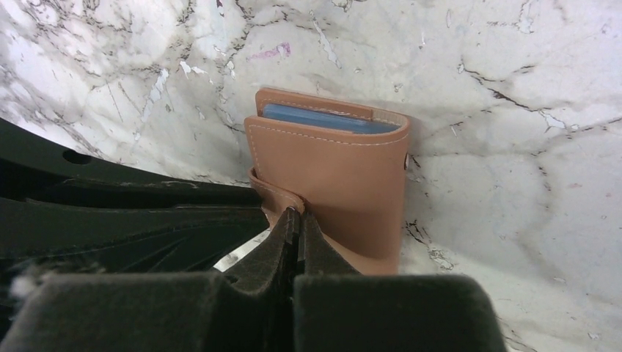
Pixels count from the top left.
- How far does the card holder at [330, 177] lie from the point of view of this shot? A rough figure will do. Don't use digits.
- thirteen centimetres
- Find the depth of the point at [114, 42]. A rough figure will do. Don't use digits.
- twenty centimetres
- Is the point at [89, 213] less than 5 centimetres from the camera? True or false?
- false
- I'm trying to figure out if the point at [452, 76] or the point at [279, 133] is closer to the camera. Which?
- the point at [452, 76]
- What is the depth value of the point at [587, 103]? A rough figure will do. Don't use digits.
- nine centimetres
